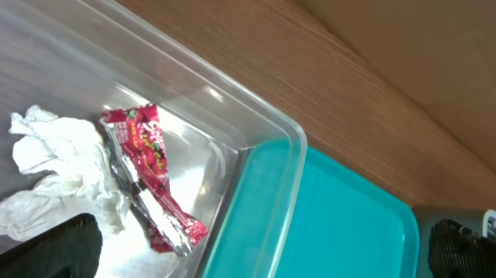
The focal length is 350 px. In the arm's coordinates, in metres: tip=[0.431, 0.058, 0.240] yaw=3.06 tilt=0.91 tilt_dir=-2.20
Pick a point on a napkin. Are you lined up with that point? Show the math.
Napkin: at (52, 163)
Spot straight below the gripper: (107, 216)
Gap right in the image ≈ -0.044 m
Gap up in the image ≈ 0.040 m
Image right, in the arm's axes = (cos(yaw), sin(yaw)) = (cos(3.06), sin(3.06)) = (-0.997, 0.082)
Image up, in the arm's axes = (-sin(yaw), cos(yaw)) = (-0.082, -0.997)
Move = gap right * image right + gap up * image up = -0.044 * (-0.997, 0.082) + 0.040 * (-0.082, -0.997) = (0.041, -0.043) m
New position = tip + move = (0.431, 0.058) + (0.041, -0.043) = (0.472, 0.015) m
Distance to move = sqrt(0.041^2 + (-0.043)^2) = 0.059 m
Lined up (within 0.02 m)? 0.059 >= 0.02, so no
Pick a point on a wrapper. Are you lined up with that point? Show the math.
Wrapper: at (152, 174)
Spot straight below the gripper: (107, 216)
Gap right in the image ≈ 0.027 m
Gap up in the image ≈ 0.034 m
Image right, in the arm's axes = (cos(yaw), sin(yaw)) = (cos(3.06), sin(3.06)) = (-0.997, 0.082)
Image up, in the arm's axes = (-sin(yaw), cos(yaw)) = (-0.082, -0.997)
Move = gap right * image right + gap up * image up = 0.027 * (-0.997, 0.082) + 0.034 * (-0.082, -0.997) = (-0.030, -0.032) m
New position = tip + move = (0.431, 0.058) + (-0.030, -0.032) = (0.401, 0.026) m
Distance to move = sqrt((-0.030)^2 + (-0.032)^2) = 0.044 m
Lined up (within 0.02 m)? 0.044 >= 0.02, so no
